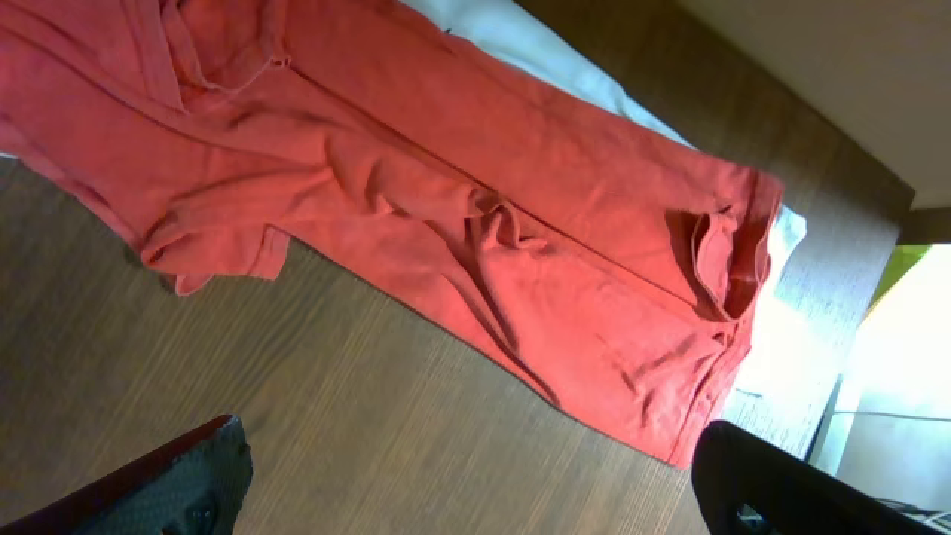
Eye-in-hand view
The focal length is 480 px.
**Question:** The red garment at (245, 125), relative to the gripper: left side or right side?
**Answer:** left

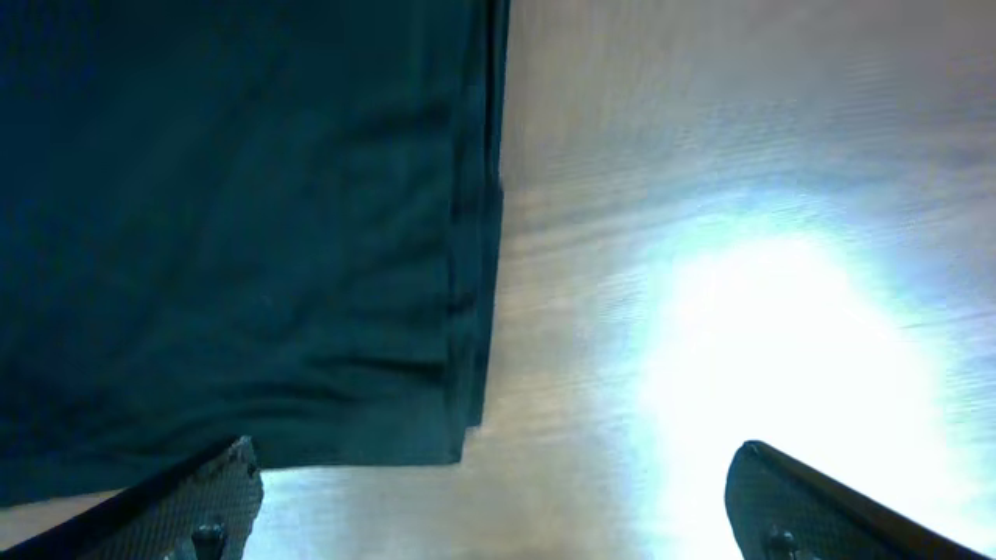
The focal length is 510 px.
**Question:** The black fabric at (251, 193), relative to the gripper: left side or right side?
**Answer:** left

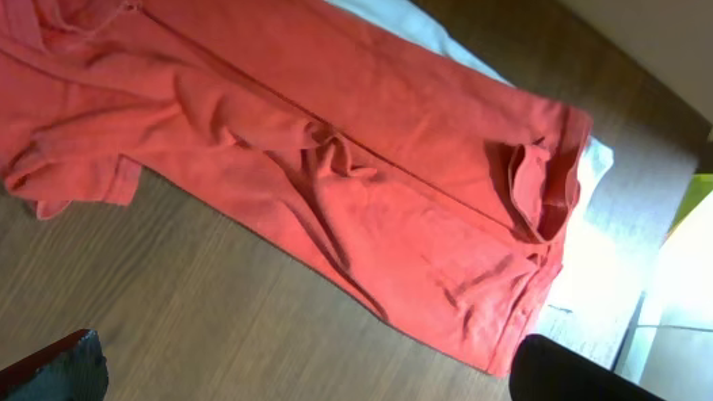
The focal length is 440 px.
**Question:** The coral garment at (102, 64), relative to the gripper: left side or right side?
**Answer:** left

